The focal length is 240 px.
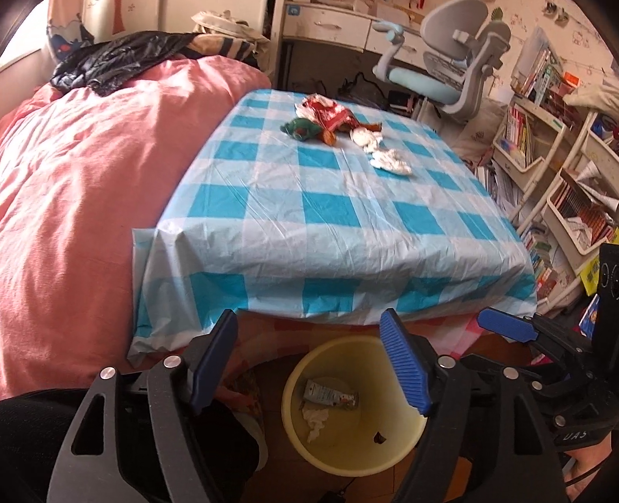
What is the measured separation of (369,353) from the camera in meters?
0.341

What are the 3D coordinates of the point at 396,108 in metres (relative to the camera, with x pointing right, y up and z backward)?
(0.614, 1.000, -1.420)

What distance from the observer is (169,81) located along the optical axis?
1.303 ft

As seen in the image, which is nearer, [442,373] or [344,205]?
[442,373]

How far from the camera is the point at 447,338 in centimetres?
38.1

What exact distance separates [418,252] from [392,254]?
30 mm

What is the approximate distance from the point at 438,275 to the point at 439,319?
174 mm

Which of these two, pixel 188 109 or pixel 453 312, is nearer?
pixel 453 312

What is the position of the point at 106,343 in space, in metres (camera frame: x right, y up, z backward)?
(-0.174, -0.080, -0.143)

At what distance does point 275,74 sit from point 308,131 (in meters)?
1.040

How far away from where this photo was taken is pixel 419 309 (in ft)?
0.883

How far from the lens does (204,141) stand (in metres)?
0.331

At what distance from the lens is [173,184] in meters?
0.257

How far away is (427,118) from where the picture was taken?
1.123 metres

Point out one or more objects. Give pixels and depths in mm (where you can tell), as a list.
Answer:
- blue-and-white checked cloth (329,215): 241 mm
- small dark crumb (379,438)
- pink quilt (92,163)
- yellow bin (350,436): 387 mm

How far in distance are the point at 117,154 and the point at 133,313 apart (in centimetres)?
18.6

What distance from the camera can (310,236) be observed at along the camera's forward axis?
21.8cm

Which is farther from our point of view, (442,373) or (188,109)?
(188,109)
